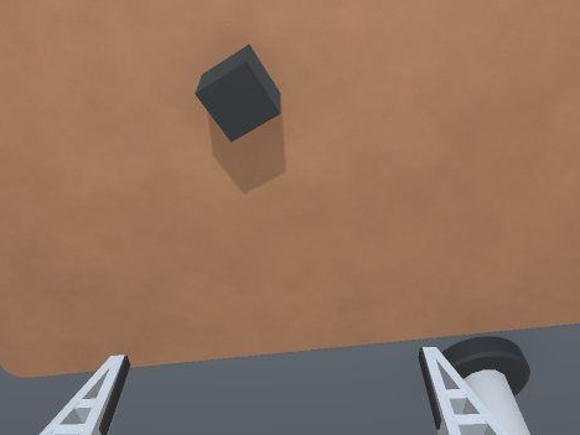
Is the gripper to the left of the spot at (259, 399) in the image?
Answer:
No.
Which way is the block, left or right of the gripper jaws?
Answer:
Left.
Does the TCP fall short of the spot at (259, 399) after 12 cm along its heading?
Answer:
Yes.
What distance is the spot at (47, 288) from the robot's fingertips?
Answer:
33.0 cm.
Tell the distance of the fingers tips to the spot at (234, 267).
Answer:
26.1 cm.
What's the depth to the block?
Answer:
26.8 cm.
